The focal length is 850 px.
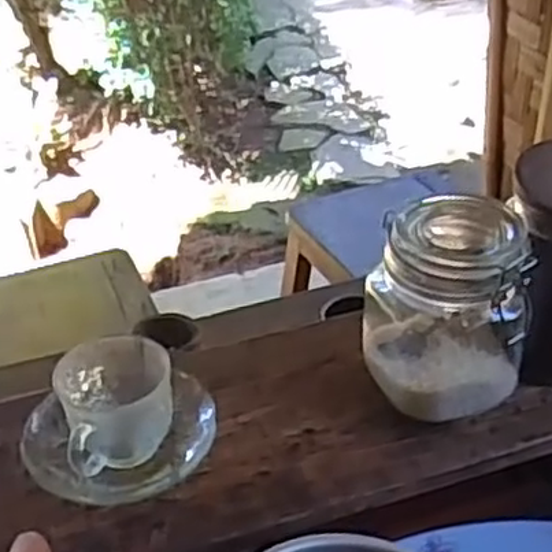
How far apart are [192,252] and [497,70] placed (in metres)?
1.635

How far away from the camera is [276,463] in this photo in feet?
2.066

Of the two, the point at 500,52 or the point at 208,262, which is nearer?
the point at 500,52

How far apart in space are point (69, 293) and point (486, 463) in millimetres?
777

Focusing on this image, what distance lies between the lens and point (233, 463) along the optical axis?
2.063 ft

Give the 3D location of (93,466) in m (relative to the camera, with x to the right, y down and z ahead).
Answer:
(-0.130, 0.136, 0.603)

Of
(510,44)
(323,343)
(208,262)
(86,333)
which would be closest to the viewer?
(323,343)

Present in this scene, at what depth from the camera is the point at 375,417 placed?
66.3 centimetres

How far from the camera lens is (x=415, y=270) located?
23.83 inches

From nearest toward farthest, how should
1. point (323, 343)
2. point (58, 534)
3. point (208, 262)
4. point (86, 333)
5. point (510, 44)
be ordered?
1. point (58, 534)
2. point (323, 343)
3. point (86, 333)
4. point (510, 44)
5. point (208, 262)

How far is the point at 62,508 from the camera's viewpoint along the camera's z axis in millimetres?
595

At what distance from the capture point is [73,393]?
0.629m

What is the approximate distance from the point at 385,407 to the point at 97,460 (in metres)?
0.225

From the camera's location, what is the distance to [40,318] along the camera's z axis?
120.9cm

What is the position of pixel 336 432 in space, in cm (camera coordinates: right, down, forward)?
(4.6, 12.0, 65.3)

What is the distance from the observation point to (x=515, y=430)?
64.5 centimetres

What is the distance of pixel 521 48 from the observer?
1.442 metres

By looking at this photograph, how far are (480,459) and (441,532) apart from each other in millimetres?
135

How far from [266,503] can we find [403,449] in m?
0.113

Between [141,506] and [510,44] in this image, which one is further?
[510,44]

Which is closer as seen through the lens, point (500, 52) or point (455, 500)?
point (455, 500)

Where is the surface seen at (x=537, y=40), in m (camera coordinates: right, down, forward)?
(0.427, -0.384, 1.401)

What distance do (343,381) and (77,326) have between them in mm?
597
